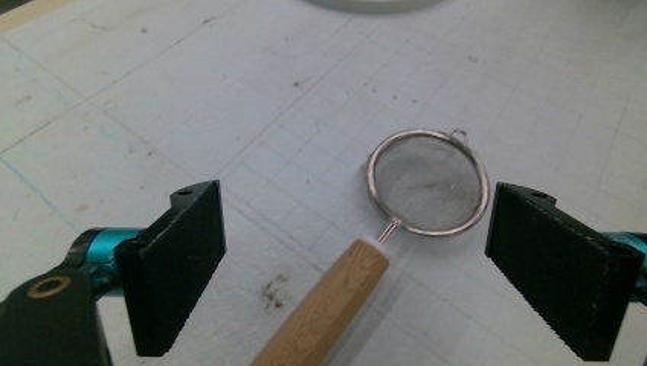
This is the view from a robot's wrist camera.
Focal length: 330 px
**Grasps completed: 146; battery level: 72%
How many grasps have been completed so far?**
146 grasps

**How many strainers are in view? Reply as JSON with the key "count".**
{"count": 1}

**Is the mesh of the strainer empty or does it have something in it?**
Empty

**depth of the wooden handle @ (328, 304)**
5.9 inches

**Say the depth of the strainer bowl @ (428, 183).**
8.2 inches

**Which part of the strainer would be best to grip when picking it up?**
The wooden handle

